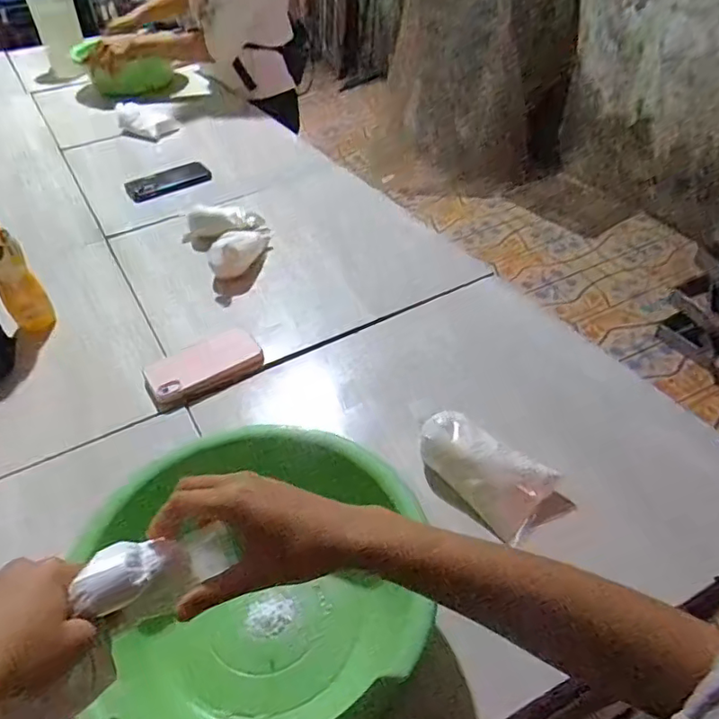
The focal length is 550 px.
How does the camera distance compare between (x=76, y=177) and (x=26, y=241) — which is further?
(x=76, y=177)

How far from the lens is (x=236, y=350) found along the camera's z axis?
0.759m

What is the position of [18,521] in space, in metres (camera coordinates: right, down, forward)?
(-0.390, 0.187, 0.592)

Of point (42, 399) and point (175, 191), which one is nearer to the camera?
point (42, 399)

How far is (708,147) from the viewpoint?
8.177 feet

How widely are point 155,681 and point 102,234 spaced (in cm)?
85.8

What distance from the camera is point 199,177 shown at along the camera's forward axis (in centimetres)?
120.9

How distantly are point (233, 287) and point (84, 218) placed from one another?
425 mm

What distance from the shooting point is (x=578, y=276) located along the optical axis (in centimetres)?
244.0

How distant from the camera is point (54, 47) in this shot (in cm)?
181.1

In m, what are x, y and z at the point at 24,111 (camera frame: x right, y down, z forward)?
(-0.924, -0.663, 1.578)

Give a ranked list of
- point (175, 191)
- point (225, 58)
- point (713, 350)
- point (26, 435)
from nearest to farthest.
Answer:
point (26, 435)
point (175, 191)
point (225, 58)
point (713, 350)

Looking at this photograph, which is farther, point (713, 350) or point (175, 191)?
point (713, 350)

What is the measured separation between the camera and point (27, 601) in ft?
0.921

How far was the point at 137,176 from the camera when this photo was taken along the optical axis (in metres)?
1.219

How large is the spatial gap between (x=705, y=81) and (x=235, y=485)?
2.789 meters

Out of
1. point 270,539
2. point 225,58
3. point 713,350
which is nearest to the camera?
point 270,539

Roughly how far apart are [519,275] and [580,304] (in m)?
0.289

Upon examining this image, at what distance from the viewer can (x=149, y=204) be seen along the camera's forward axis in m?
1.131

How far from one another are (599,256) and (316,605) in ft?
8.519

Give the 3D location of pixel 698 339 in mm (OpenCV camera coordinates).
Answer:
(1190, -52, 2053)

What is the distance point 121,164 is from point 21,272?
569 mm

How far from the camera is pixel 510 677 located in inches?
16.38
